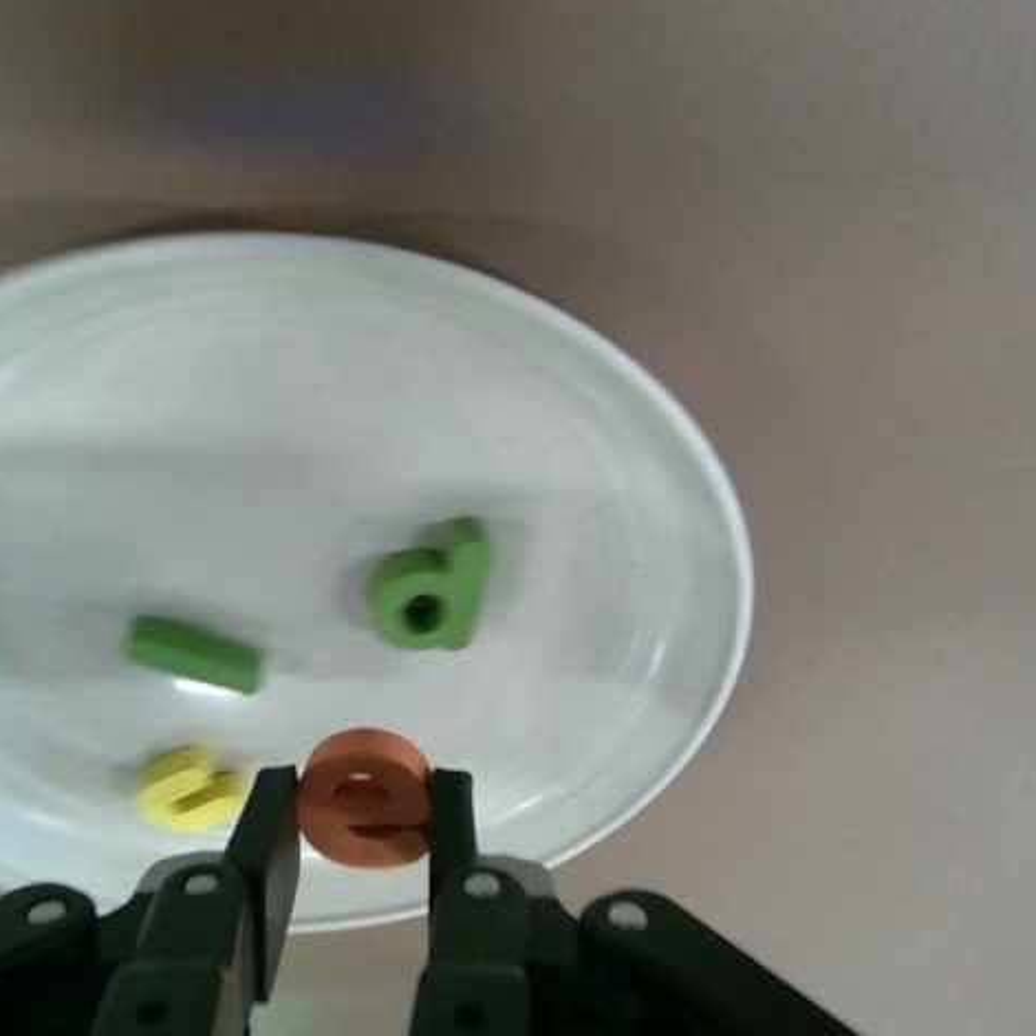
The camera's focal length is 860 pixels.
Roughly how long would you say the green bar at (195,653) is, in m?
0.031 m
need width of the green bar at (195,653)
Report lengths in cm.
1.2 cm
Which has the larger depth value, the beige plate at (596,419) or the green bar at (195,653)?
The green bar
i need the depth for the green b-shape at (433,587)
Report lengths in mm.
185 mm
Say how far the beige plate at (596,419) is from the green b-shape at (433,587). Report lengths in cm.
5.0 cm
